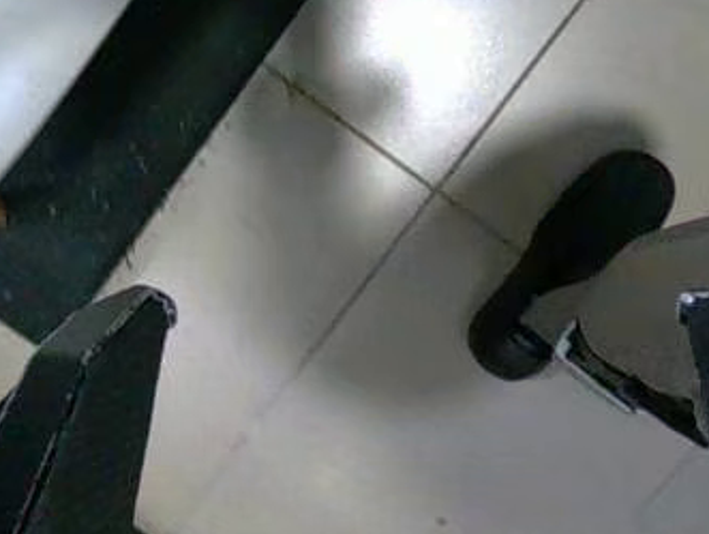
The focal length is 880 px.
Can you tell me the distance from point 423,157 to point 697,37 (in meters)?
0.204

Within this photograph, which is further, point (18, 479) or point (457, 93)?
point (457, 93)

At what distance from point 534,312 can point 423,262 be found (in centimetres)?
8.6

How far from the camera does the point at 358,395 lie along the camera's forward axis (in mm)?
648

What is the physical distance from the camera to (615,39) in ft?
1.919

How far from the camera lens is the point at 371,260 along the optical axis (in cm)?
62.9

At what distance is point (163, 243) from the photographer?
62.3cm

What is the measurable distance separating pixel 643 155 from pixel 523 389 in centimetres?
18.9

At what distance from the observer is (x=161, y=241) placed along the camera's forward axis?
62.2 cm

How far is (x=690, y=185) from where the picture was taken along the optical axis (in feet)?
1.996

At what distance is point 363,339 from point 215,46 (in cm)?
23.2

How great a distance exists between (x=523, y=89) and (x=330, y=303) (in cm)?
20.3

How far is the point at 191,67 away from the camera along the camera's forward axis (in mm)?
582

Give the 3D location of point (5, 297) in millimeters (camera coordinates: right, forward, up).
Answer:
(-243, 617, -20)

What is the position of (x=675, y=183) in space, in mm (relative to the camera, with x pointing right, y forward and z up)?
(227, 609, 59)

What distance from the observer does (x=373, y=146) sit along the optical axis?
0.607m

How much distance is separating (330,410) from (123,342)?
56.1 cm

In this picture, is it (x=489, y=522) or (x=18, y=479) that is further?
(x=489, y=522)

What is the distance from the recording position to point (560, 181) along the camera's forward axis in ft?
2.008

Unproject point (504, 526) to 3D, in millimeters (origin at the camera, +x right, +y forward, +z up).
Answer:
(113, 670, -194)
